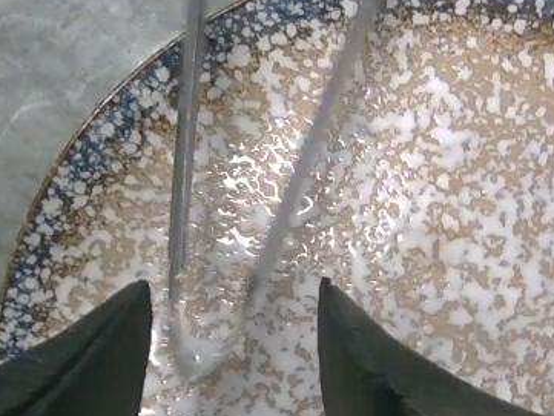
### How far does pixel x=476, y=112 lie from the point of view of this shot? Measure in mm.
194 millimeters

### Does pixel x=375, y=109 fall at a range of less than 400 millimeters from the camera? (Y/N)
Y

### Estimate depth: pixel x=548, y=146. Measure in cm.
19.2 centimeters

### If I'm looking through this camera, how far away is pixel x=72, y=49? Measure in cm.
21.1 centimeters

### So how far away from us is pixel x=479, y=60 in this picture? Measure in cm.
19.4 centimeters

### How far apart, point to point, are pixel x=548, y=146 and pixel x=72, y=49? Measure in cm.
16.2 centimeters

